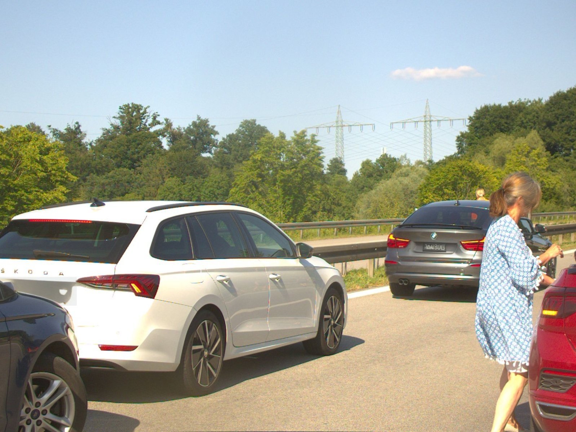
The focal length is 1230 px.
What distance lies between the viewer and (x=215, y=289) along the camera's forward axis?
9261 millimetres

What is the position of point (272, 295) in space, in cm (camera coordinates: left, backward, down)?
(13, -1020, 65)

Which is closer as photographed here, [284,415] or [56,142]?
[284,415]

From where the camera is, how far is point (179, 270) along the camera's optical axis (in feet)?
29.4

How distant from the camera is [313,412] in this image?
29.0 ft

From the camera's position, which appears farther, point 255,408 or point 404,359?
point 404,359

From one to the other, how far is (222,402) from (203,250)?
3.80 feet

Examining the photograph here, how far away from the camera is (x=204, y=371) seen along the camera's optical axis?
924cm

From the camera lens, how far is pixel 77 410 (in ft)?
22.3

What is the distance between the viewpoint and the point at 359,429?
8131mm

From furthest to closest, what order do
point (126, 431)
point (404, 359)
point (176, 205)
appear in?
point (404, 359), point (176, 205), point (126, 431)

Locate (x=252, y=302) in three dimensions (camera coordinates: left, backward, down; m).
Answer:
(0.28, -9.87, 0.69)

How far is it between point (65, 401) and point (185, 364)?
2.20 m

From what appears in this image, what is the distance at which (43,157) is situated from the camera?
4746cm

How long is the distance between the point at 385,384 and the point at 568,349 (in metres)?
4.10

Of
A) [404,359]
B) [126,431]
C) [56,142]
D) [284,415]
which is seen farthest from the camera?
[56,142]

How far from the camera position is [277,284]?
10270mm

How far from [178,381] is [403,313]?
7539 mm

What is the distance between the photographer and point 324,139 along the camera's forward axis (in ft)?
250

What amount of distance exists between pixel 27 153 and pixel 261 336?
41732mm

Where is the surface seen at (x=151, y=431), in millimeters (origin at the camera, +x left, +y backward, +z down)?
(891, -8042, 1395)

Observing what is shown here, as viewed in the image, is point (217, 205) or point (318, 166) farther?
point (318, 166)

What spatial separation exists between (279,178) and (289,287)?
67013mm
